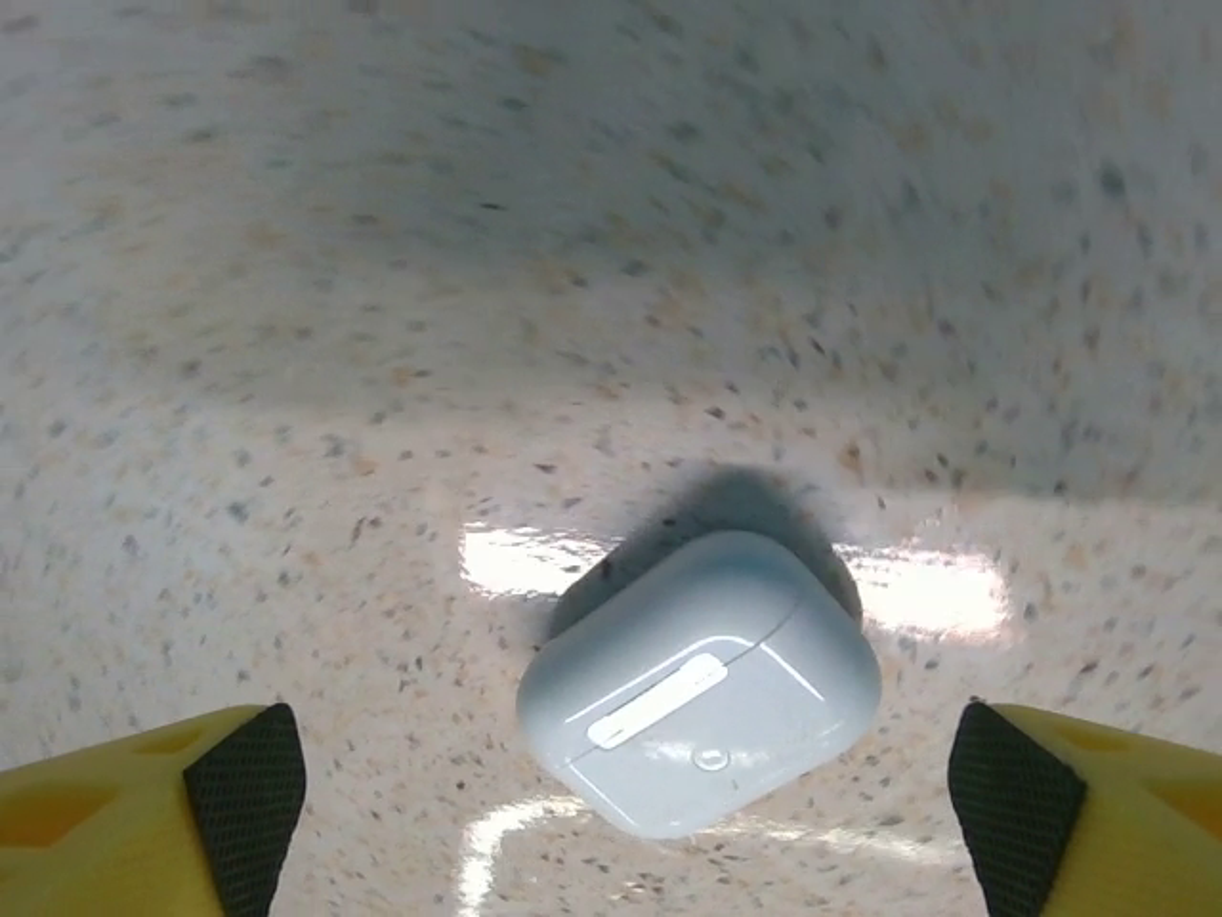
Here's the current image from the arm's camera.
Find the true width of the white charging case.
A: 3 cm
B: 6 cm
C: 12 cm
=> B
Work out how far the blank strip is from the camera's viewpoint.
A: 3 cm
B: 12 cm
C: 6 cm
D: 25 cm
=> B
